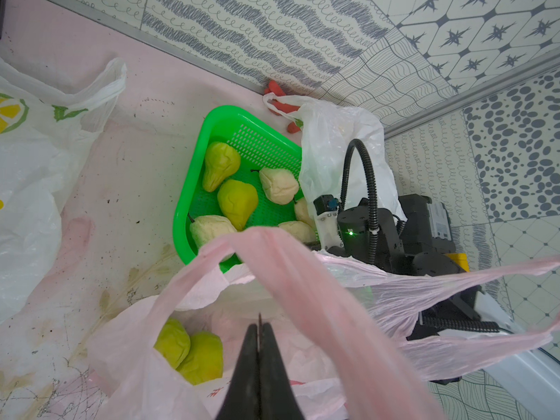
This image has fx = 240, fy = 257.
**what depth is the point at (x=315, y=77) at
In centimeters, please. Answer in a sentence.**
The range from the camera to the point at (x=315, y=77) is 58.5 centimeters.

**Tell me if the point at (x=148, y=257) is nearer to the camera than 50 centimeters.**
yes

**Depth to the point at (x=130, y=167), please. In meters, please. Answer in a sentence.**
The estimated depth of the point at (x=130, y=167) from the camera is 0.353 meters.

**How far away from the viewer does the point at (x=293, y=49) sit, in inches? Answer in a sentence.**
The estimated depth of the point at (x=293, y=49) from the camera is 19.6 inches.

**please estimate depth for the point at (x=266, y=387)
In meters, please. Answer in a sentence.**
Looking through the camera, the point at (x=266, y=387) is about 0.066 meters away.

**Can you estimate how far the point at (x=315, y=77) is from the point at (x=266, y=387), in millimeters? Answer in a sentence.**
Between the point at (x=266, y=387) and the point at (x=315, y=77), the distance is 634 millimeters.

